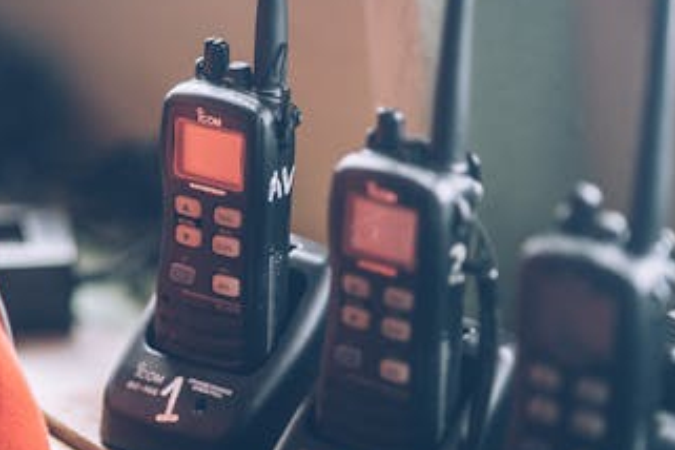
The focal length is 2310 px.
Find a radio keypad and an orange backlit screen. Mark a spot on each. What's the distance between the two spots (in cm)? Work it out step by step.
Radio keypad: pixel (566, 421), depth ≈ 97.7 cm
Orange backlit screen: pixel (381, 232), depth ≈ 103.7 cm
Gap across the image ≈ 11.1 cm
Depth gap = 103.7 − 97.7 = 6.0 cm
Distance = √(gap across the image² + depth gap²) = √(11.1² + 6.0²) = 12.6 cm
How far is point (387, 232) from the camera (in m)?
1.035
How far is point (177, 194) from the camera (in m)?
1.149
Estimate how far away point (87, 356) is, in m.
1.345
